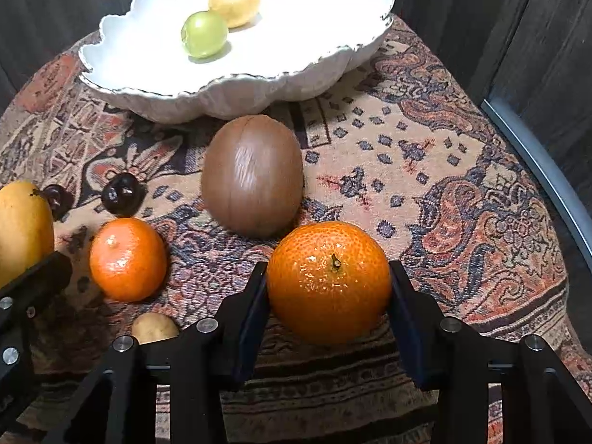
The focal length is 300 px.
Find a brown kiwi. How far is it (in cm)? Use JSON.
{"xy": [252, 181], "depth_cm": 13.8}
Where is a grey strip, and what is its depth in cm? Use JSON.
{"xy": [573, 215], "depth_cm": 26.2}
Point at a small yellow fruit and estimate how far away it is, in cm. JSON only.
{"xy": [154, 328], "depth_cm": 11.2}
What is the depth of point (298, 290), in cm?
9.3
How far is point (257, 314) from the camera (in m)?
0.089
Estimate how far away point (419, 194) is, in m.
0.184
